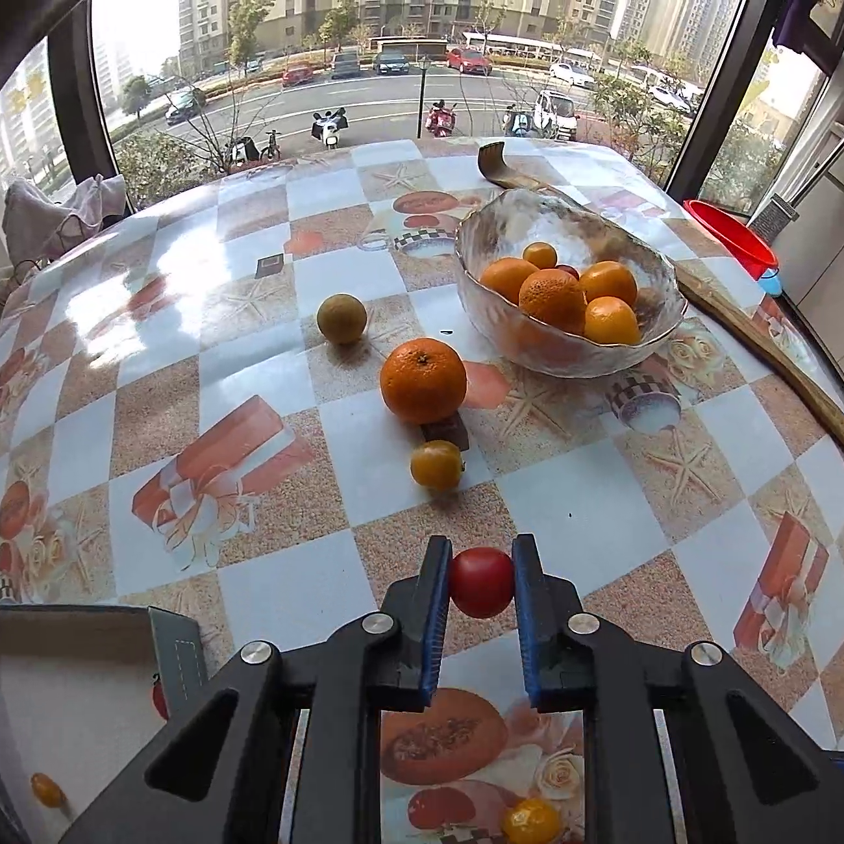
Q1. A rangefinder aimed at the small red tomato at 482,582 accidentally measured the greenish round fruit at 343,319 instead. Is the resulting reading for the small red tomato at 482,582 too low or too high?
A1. too high

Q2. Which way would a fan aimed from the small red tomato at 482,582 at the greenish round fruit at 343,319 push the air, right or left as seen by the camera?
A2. left

